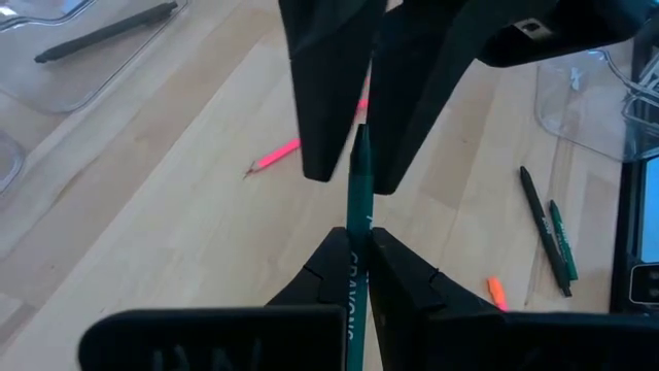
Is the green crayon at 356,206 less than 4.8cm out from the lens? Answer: No.
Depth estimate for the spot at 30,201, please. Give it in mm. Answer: That's 279mm.
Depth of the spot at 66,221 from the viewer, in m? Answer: 0.279m, roughly.
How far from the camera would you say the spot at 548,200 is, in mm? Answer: About 384mm from the camera.
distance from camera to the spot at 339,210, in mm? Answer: About 330mm from the camera.
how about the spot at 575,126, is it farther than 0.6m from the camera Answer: No.
